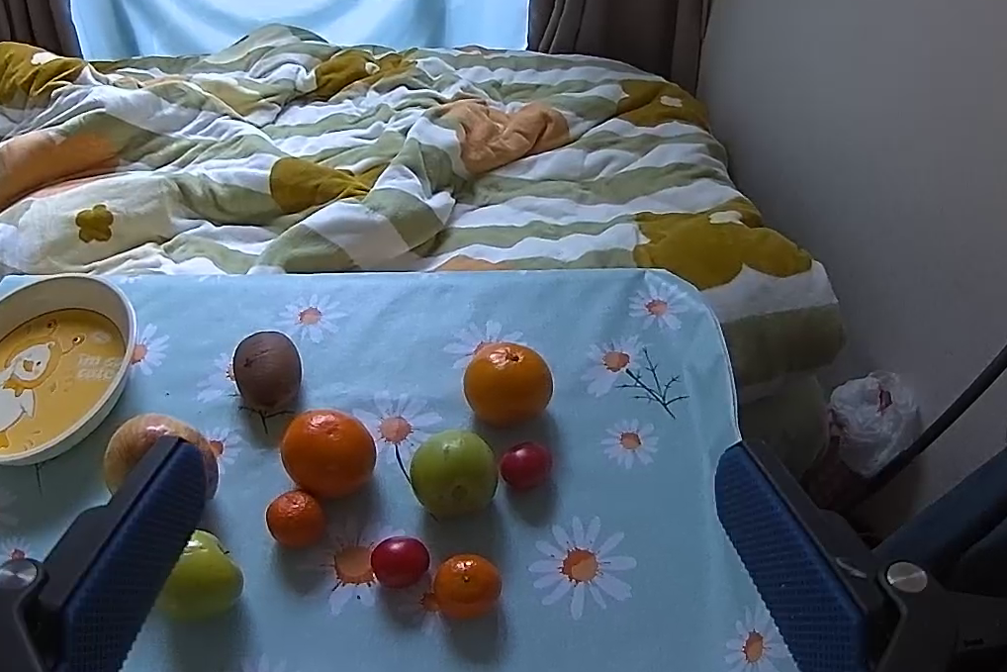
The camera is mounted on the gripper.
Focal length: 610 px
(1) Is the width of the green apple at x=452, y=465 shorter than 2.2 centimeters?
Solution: No
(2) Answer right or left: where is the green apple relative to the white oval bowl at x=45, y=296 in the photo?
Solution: Right
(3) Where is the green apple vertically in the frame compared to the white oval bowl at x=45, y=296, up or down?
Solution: Down
